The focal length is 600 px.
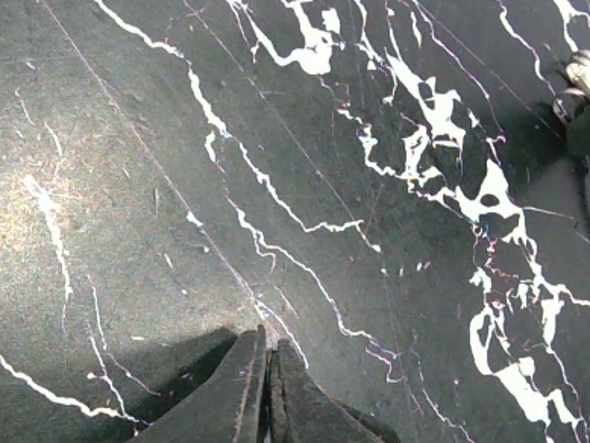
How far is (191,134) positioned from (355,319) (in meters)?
0.069

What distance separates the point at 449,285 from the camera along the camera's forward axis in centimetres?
19.3

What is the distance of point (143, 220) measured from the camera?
5.53 inches

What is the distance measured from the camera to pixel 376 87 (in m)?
0.190

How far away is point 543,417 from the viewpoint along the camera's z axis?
0.208m

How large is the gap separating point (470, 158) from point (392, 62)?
43mm

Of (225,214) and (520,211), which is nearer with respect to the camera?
(225,214)

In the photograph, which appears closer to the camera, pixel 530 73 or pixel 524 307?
pixel 524 307

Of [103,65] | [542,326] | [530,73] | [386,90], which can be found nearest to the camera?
[103,65]

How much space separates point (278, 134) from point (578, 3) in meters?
0.174

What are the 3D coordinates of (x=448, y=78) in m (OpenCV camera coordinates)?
(0.052, -0.049, 0.210)

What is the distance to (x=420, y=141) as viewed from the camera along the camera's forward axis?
7.77 inches

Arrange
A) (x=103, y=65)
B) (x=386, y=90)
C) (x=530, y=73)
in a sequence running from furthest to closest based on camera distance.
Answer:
(x=530, y=73) → (x=386, y=90) → (x=103, y=65)

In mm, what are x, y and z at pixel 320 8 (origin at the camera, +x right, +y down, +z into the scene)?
(8, -63, 184)

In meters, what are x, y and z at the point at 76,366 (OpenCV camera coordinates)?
(-0.048, 0.032, 0.126)

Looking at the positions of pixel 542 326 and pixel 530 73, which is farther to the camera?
pixel 530 73

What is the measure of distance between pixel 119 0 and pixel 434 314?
0.126 metres

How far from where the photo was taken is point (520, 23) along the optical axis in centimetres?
24.0

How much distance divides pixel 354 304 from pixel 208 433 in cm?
9.4

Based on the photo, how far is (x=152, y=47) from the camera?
0.493 feet

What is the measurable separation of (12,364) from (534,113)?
0.202m

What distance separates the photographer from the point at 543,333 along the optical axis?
21.5cm

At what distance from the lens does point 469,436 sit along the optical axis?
186 millimetres
